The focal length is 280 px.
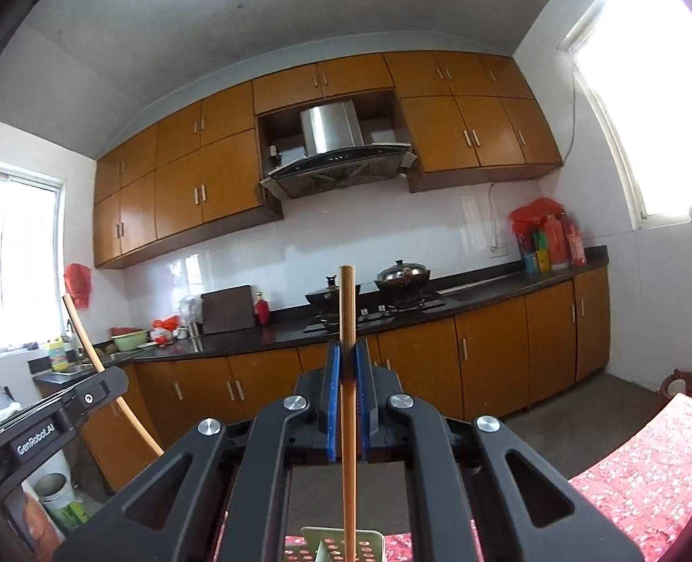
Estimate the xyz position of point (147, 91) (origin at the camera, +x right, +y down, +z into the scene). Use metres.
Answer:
(-1.597, -1.515, 1.395)

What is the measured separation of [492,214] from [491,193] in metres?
0.16

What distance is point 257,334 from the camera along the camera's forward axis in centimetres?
156.6

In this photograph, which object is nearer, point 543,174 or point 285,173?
point 285,173

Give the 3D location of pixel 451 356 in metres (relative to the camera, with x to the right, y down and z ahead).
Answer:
(0.513, 0.370, 1.252)

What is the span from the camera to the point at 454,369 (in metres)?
1.25

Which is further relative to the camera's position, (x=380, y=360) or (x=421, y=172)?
(x=421, y=172)

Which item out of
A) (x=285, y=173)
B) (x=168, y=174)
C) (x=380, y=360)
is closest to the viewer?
(x=380, y=360)

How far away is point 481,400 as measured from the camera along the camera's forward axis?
49.18 inches

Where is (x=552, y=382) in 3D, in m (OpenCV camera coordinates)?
(1.209, 0.600, 1.219)

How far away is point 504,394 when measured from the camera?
124.1 centimetres

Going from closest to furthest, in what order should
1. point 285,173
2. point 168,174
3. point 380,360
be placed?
1. point 380,360
2. point 285,173
3. point 168,174

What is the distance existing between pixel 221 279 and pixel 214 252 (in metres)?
0.22

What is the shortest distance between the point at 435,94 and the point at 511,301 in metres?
1.34

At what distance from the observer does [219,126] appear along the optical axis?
59.26 inches

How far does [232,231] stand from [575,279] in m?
2.26

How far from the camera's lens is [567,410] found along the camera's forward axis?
107.8 cm

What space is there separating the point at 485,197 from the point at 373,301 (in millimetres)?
1147

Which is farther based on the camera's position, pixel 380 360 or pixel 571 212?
pixel 571 212

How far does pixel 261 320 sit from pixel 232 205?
77.5 centimetres

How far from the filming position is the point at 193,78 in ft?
4.98

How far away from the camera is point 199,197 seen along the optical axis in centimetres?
151.7

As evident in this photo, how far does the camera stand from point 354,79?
1.46m
